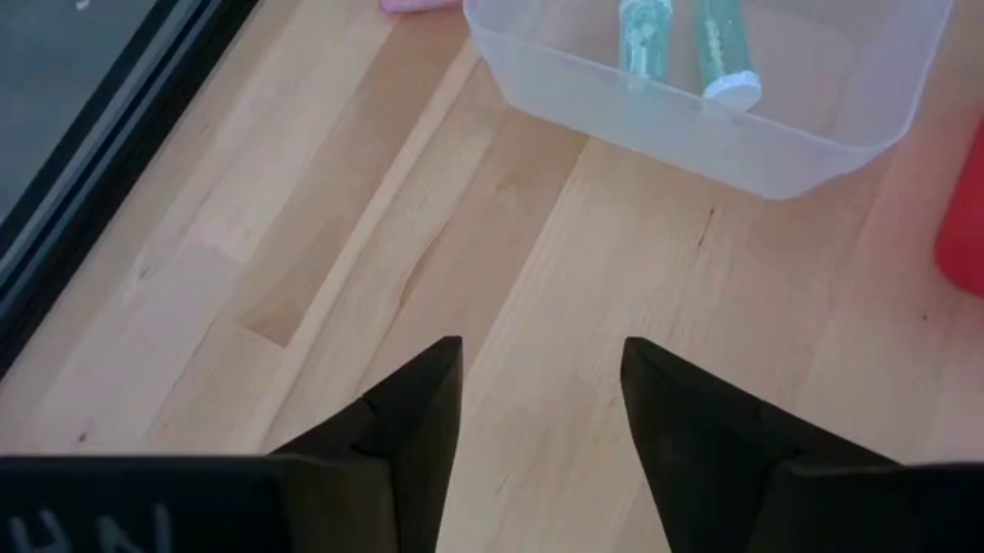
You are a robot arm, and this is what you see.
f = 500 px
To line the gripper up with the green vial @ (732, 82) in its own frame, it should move 4.0 inches right and 2.5 inches up.
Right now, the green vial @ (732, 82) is 7.7 inches from the gripper tips.
